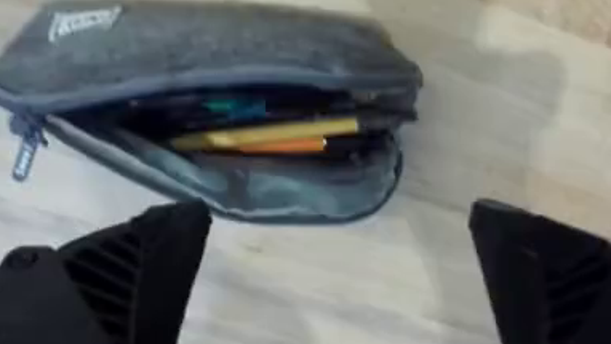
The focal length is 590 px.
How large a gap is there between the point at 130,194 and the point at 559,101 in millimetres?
291

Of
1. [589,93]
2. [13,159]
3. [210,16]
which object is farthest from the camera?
[13,159]

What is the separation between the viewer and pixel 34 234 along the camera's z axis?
1.401ft

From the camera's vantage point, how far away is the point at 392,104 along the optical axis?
33.2 cm

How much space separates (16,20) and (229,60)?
0.572ft

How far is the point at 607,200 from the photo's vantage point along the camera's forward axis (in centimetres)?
38.7

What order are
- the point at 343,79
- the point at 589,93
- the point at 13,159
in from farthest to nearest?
the point at 13,159 → the point at 589,93 → the point at 343,79

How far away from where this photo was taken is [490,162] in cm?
38.2

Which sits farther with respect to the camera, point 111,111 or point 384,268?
point 384,268

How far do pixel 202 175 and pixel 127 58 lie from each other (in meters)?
0.07

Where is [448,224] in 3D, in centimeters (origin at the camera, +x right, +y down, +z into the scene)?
(10.0, 3.7, 40.2)

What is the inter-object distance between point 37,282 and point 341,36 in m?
0.21

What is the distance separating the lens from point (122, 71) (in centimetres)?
28.1

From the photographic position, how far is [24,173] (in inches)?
14.92

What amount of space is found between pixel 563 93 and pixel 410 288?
173mm

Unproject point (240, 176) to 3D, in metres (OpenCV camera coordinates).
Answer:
(-0.036, 0.003, 0.331)

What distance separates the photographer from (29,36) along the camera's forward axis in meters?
0.33

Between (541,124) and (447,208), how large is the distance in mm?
83

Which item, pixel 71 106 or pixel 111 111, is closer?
pixel 71 106

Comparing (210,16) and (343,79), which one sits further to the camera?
(210,16)

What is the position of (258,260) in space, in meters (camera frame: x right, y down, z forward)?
(-0.034, 0.063, 0.424)

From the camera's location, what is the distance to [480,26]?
0.35m

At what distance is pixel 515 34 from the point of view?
34.9cm
